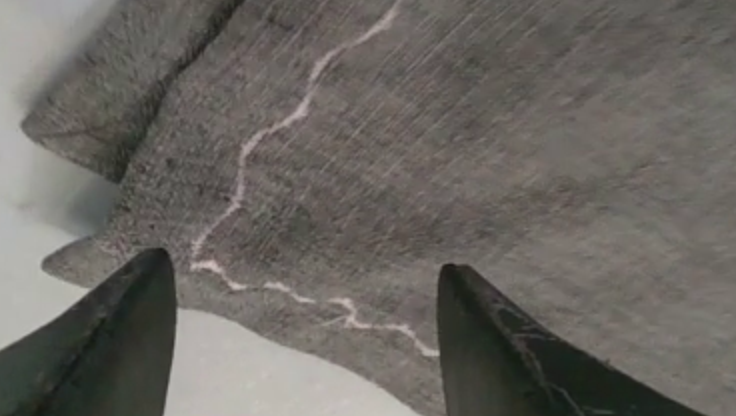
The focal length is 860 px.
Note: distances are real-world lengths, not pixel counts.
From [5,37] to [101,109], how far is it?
21 millimetres

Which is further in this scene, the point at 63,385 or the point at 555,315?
the point at 555,315

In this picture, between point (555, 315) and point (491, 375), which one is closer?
point (491, 375)

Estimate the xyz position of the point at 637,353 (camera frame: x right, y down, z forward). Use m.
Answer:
(0.067, 0.036, 0.224)

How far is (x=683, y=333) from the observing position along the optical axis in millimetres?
220

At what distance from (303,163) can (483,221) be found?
1.70 inches

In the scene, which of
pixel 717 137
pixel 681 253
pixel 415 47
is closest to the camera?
pixel 415 47

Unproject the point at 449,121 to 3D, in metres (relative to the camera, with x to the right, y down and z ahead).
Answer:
(0.015, -0.017, 0.168)

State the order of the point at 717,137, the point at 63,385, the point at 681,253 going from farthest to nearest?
1. the point at 681,253
2. the point at 717,137
3. the point at 63,385

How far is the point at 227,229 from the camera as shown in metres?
0.176

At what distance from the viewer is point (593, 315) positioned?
21.2 centimetres

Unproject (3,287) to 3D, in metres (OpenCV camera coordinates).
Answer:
(-0.080, 0.017, 0.182)

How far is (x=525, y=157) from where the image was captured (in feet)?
0.581

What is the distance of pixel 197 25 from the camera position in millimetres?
147

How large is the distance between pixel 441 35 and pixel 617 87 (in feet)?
0.124

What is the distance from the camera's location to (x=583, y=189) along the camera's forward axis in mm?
185

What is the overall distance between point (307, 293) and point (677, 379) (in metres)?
0.105

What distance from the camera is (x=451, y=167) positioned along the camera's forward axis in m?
0.176

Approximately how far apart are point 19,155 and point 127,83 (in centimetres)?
2.7

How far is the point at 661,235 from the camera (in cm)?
19.7

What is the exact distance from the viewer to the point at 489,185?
18.1 cm

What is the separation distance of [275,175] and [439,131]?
34mm

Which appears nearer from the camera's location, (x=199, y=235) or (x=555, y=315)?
(x=199, y=235)
